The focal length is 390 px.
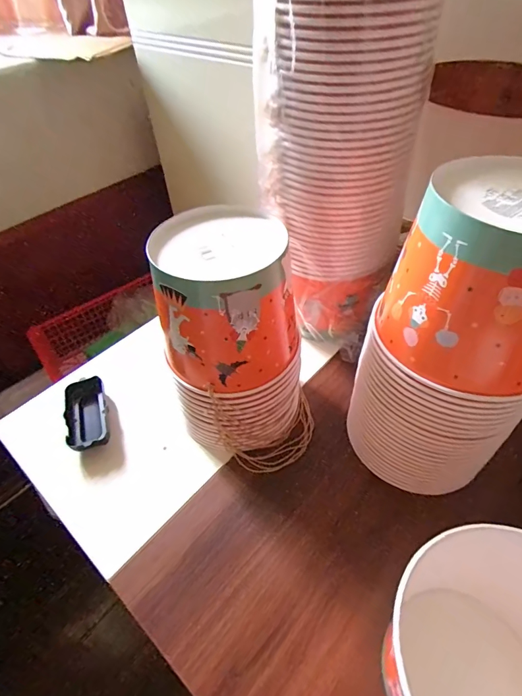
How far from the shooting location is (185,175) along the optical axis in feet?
3.665

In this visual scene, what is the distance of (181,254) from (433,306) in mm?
221

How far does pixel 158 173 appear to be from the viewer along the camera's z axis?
1.063m

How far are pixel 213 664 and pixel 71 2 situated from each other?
1.435 metres

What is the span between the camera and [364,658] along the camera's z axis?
1.133 ft

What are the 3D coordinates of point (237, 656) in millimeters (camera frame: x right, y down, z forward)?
(-21, 281, 354)

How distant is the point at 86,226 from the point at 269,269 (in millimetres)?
763

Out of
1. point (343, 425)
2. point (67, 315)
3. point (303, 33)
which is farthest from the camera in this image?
point (67, 315)

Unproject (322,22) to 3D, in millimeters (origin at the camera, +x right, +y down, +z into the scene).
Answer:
(52, -274, 328)

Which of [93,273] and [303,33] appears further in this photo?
[93,273]

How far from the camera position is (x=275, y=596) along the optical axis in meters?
0.384

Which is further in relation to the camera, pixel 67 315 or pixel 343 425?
pixel 67 315

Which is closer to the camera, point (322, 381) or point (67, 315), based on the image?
point (322, 381)

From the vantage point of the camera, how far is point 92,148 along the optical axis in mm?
1104

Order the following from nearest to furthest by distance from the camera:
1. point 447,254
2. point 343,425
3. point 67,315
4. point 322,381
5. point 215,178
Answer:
point 447,254
point 343,425
point 322,381
point 67,315
point 215,178

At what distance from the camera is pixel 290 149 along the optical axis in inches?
16.16

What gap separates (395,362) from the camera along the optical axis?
1.140 feet

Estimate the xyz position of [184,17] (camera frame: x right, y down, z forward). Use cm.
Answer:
(-18.0, -78.4, 92.0)

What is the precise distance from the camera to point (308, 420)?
51.8 centimetres

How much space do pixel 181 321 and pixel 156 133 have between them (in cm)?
85.3

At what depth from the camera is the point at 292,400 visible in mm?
480

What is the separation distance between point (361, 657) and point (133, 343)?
50.8 centimetres

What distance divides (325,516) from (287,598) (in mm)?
91
